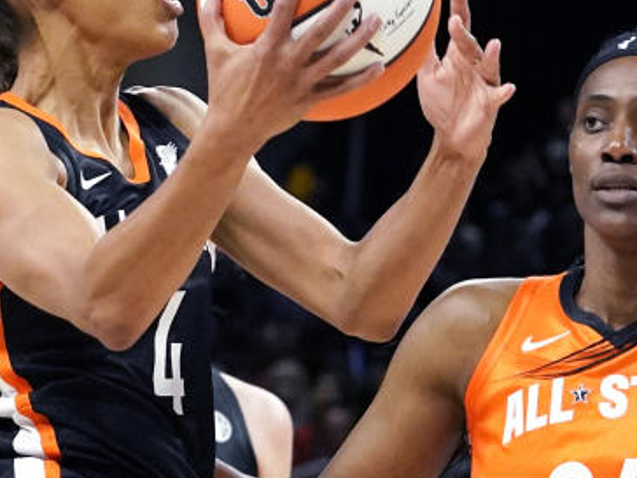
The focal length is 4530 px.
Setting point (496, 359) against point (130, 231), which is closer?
point (130, 231)

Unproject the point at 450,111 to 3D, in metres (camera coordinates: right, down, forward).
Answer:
(0.18, -0.18, 6.27)

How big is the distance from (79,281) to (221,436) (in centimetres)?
375

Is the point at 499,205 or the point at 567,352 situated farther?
the point at 499,205

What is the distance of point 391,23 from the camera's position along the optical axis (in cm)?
619

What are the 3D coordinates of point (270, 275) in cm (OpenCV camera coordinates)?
(-7, 5, 638)

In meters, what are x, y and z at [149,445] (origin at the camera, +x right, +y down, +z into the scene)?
(-0.22, 0.27, 5.86)

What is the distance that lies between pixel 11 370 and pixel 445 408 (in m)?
1.64

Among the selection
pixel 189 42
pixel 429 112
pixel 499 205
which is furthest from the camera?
pixel 189 42

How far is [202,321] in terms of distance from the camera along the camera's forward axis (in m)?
6.08

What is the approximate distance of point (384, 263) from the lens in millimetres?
6096

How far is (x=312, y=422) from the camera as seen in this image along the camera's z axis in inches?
872

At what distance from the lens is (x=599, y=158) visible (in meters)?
7.17

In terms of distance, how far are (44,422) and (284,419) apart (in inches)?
140

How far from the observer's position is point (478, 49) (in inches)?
248

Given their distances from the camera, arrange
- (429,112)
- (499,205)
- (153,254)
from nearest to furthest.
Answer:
1. (153,254)
2. (429,112)
3. (499,205)

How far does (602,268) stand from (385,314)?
4.00ft

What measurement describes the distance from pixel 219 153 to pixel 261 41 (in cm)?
14

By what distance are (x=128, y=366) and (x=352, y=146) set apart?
30218mm

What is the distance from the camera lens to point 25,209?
221 inches

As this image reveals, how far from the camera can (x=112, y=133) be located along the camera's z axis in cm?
624

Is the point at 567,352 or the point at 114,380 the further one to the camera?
the point at 567,352

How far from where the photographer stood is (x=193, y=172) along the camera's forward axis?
5283mm
